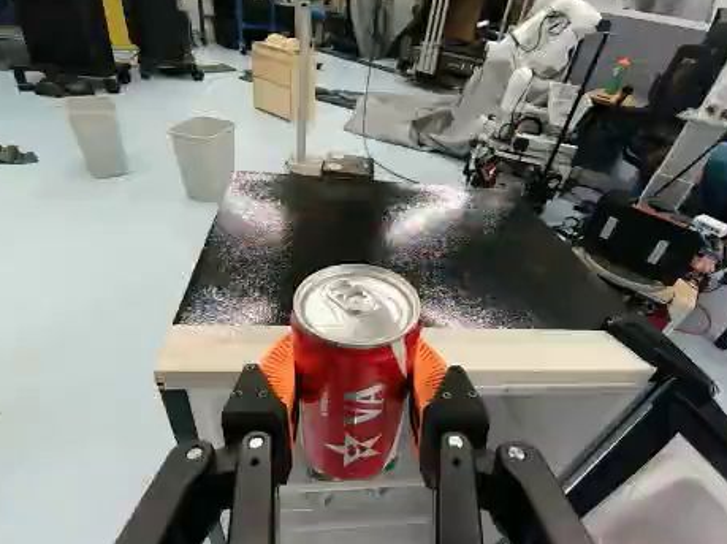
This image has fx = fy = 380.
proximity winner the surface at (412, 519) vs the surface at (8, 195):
The surface at (412, 519)
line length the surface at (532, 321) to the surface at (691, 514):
0.20 m
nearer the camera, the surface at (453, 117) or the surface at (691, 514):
The surface at (691, 514)
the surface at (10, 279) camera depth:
1.44 m
